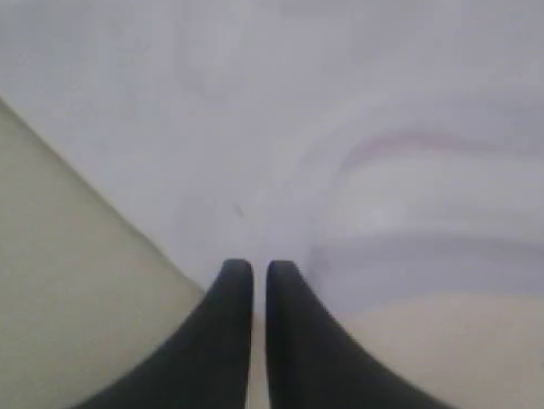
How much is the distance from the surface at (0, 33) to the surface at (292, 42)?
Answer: 10.0 cm
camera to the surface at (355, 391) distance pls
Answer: 7.2 cm
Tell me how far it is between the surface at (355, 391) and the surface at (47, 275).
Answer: 12.0 cm
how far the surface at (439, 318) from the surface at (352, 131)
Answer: 7.9 cm
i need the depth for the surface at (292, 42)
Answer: 20.6 cm
